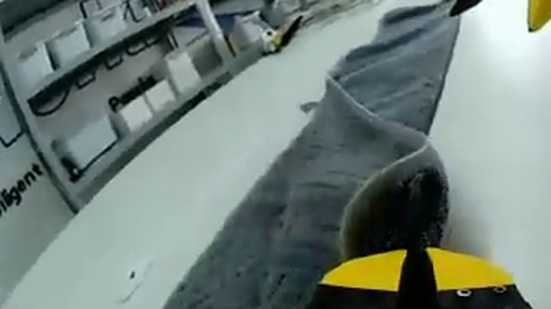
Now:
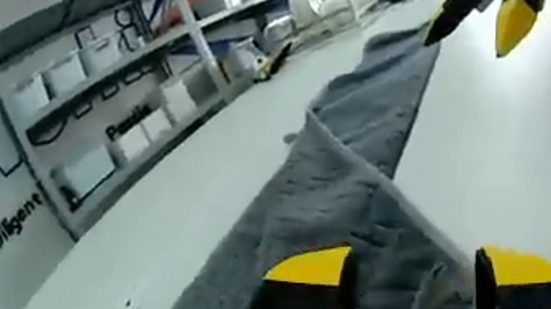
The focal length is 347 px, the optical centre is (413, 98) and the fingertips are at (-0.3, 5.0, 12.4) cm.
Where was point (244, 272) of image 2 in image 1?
[262, 241]
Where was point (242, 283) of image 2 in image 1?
[261, 254]
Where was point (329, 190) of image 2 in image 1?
[360, 156]
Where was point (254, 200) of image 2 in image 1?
[270, 168]
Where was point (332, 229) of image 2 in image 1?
[364, 196]
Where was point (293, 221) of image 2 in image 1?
[322, 186]
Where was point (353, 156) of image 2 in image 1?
[384, 122]
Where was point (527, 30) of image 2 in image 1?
out of view
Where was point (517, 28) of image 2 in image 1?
[549, 4]
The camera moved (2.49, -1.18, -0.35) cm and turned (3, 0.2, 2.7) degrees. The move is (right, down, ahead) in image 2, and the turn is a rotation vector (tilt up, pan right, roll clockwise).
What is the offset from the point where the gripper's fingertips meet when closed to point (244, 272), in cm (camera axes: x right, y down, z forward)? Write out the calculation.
Match in image 1: (262, 241)
Lens distortion: too large to triangulate
Depth ~ 21.5 cm
Right of the camera ~ -12.8 cm
Down from the camera ~ 13.1 cm
Offset = (right, down, depth) - fingertips = (-12.8, 13.1, 21.5) - (-0.3, 5.0, 12.4) = (-12.5, 8.1, 9.1) cm
Is that point where the fingertips would close? no
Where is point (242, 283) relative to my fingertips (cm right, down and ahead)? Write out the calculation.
Match in image 1: (261, 254)
Lens distortion: too large to triangulate
Depth ~ 20.3 cm
Right of the camera ~ -12.4 cm
Down from the camera ~ 13.5 cm
Offset = (right, down, depth) - fingertips = (-12.4, 13.5, 20.3) - (-0.3, 5.0, 12.4) = (-12.1, 8.5, 7.9) cm
Is that point where the fingertips would close? no
